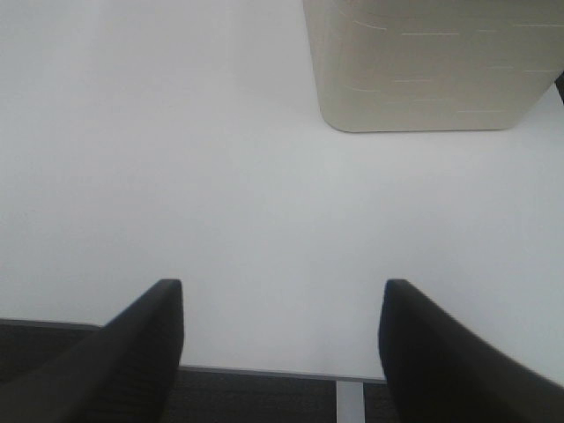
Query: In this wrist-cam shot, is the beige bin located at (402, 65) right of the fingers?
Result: Yes.
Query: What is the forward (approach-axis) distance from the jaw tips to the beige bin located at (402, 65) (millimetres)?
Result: 284 mm.
